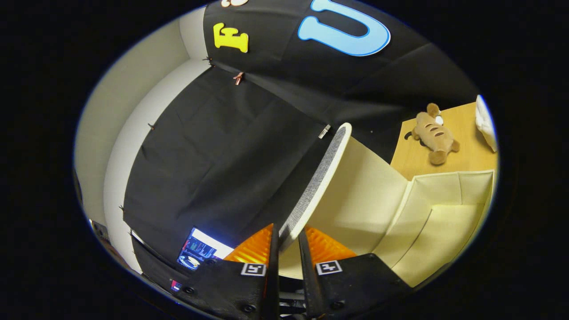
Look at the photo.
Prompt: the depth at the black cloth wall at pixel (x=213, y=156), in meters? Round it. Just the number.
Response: 0.84

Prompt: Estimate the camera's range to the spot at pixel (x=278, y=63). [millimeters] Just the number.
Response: 643

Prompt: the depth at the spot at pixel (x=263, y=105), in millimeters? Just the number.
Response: 910

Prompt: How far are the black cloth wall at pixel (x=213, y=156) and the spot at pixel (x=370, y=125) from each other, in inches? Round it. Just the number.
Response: 38

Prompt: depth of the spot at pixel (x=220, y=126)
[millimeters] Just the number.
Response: 875

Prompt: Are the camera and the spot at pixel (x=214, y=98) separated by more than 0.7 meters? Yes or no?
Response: Yes

